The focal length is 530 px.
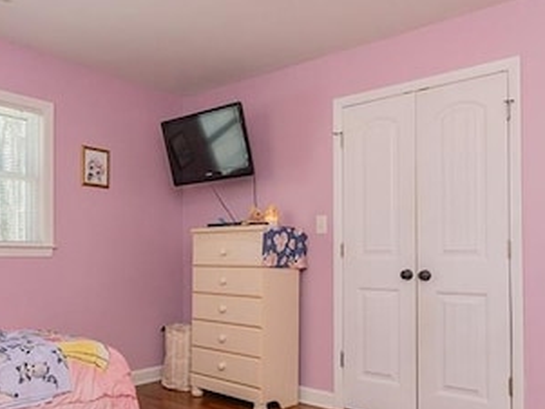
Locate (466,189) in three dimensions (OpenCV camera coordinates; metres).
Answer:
(1.07, -0.07, 3.09)

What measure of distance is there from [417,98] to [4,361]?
2.67 metres

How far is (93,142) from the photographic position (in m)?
3.86

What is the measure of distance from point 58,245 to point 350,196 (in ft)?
6.60

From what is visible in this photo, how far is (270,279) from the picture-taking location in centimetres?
348

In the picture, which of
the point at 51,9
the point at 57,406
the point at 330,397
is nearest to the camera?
the point at 57,406

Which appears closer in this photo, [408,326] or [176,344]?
[408,326]

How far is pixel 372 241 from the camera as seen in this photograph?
3432mm

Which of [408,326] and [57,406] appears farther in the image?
[408,326]

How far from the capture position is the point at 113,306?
12.7 feet

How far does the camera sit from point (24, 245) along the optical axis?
3.34 meters

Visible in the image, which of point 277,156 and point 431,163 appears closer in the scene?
point 431,163

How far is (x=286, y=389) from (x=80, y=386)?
4.95ft

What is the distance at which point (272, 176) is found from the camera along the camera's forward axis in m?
3.97

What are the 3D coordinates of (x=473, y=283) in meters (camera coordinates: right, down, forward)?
(1.10, 0.45, 3.03)

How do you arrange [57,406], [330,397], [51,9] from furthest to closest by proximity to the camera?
[330,397] → [51,9] → [57,406]

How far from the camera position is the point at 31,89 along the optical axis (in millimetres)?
3499

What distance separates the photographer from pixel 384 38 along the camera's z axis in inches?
137

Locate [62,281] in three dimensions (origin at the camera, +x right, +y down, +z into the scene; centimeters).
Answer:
(-147, 54, 356)

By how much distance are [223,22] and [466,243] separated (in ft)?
6.19

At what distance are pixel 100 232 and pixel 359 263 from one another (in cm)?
188

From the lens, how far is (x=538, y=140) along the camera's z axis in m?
2.88

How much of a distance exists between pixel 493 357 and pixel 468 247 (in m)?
0.61
